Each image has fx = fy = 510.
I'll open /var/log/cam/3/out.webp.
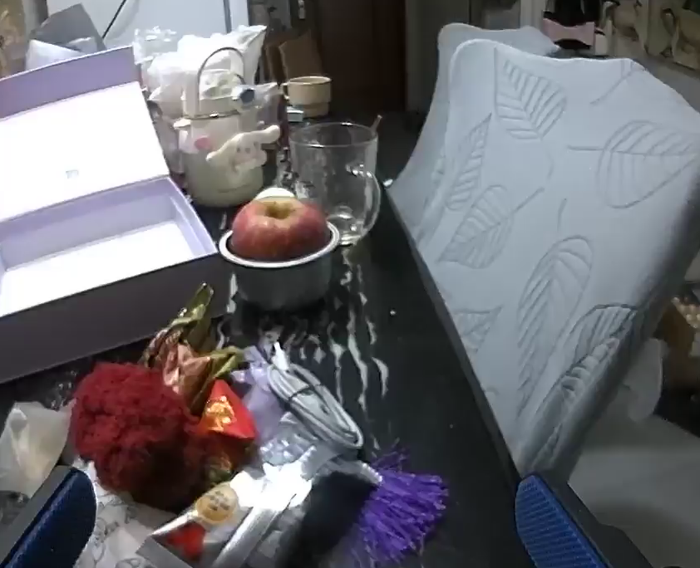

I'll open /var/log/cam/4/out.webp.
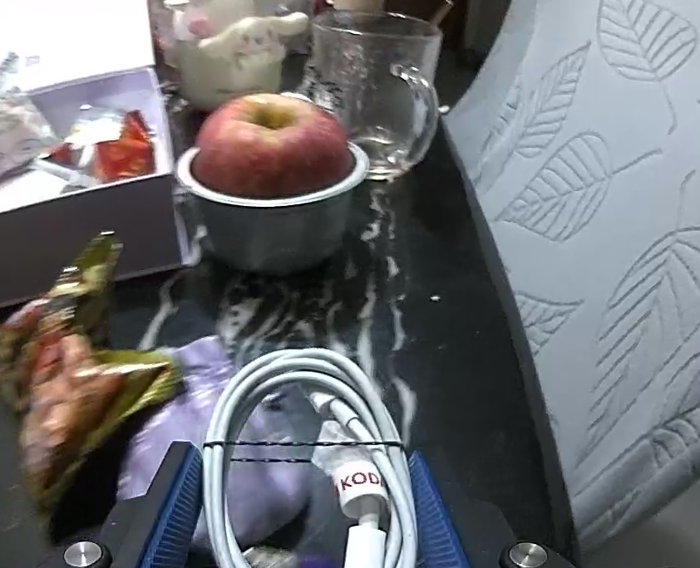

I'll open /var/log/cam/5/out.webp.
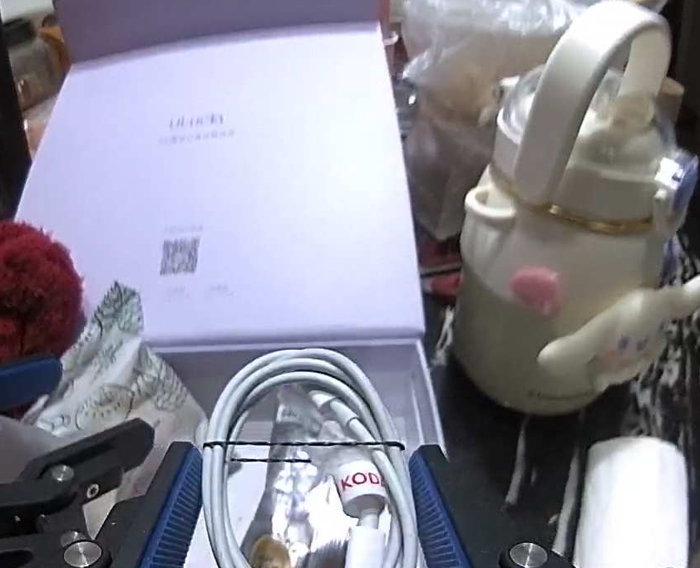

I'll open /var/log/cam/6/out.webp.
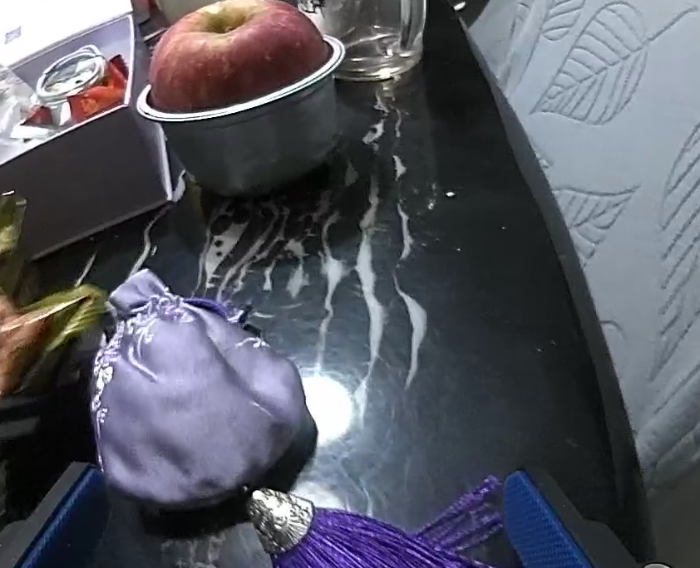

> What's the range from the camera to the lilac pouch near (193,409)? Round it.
about 13 centimeters
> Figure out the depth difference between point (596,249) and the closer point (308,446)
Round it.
about 16 centimeters
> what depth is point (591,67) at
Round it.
about 33 centimeters
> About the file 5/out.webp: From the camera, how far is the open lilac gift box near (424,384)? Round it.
about 20 centimeters
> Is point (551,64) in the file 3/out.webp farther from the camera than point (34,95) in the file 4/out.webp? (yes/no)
yes
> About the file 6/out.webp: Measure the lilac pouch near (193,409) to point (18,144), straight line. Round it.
about 28 centimeters
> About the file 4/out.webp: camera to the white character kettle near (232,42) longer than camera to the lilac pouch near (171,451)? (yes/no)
yes
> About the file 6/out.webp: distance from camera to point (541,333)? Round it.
about 17 centimeters
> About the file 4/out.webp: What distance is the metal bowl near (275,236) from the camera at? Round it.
about 24 centimeters
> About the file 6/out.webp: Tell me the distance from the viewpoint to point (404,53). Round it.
about 29 centimeters
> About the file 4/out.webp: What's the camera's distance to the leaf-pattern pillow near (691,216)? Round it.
about 28 centimeters
